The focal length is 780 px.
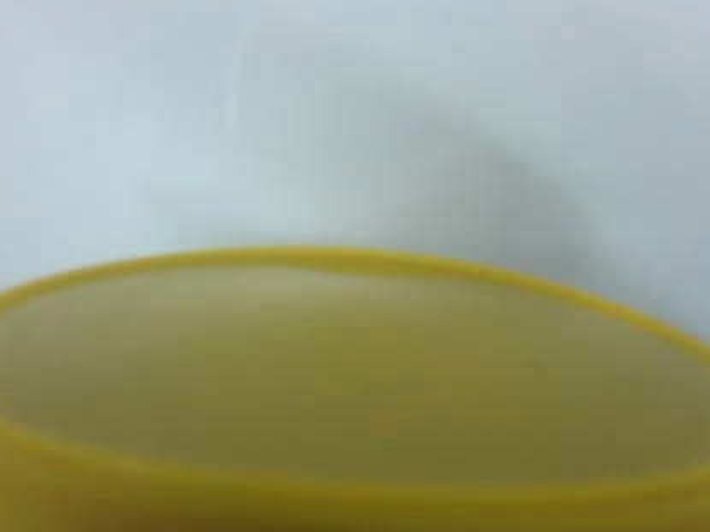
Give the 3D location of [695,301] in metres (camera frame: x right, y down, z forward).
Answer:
(0.052, 0.005, 0.115)

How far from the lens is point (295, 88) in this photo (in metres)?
0.12

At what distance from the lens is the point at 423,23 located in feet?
0.38

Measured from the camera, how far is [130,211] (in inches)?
5.03

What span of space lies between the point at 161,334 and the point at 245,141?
3.4 cm

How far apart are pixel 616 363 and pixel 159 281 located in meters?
0.07

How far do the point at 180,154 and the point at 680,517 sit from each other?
9.5cm

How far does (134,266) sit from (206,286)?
0.041 feet

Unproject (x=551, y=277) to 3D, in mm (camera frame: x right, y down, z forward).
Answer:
(30, 2, 118)

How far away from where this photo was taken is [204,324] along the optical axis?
0.13m

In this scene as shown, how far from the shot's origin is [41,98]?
128 mm

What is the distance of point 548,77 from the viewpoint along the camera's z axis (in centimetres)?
11.4

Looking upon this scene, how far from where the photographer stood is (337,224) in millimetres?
123

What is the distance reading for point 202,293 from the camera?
0.417 ft

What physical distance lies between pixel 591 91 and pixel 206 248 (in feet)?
0.21

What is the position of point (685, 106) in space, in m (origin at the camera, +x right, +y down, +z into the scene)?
(0.048, -0.023, 0.112)

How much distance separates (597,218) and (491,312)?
0.02 metres

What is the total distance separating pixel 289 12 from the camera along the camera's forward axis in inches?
4.70
